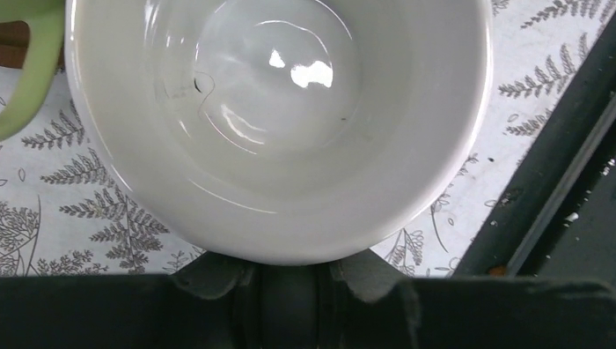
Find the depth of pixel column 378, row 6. around 96 millimeters
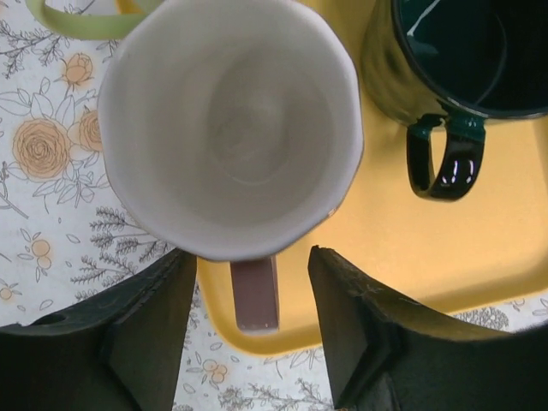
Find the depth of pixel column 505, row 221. around 222 millimeters
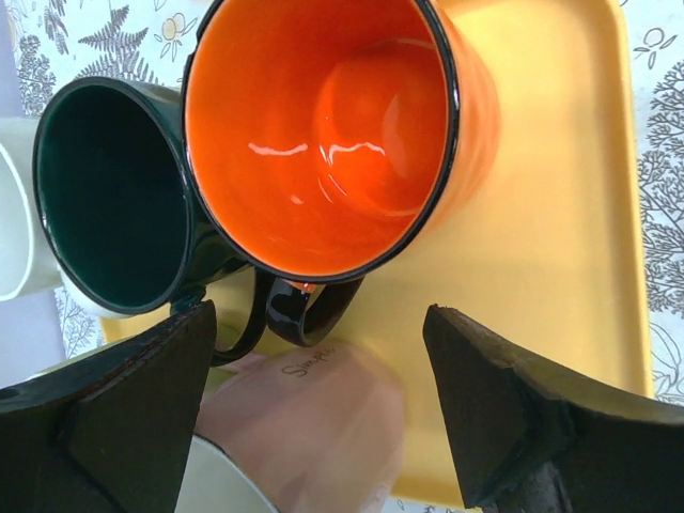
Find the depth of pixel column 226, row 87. around 149 millimeters
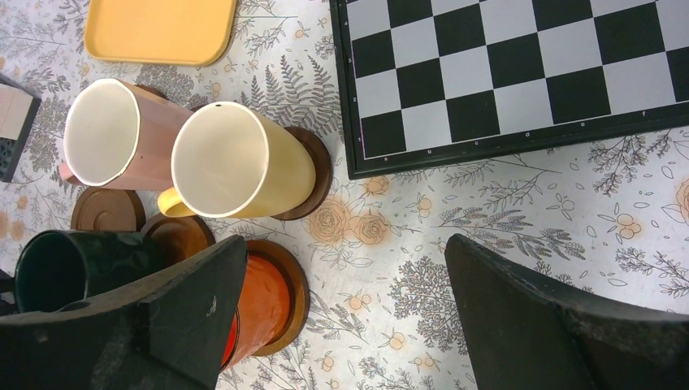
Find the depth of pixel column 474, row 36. around 272 millimeters
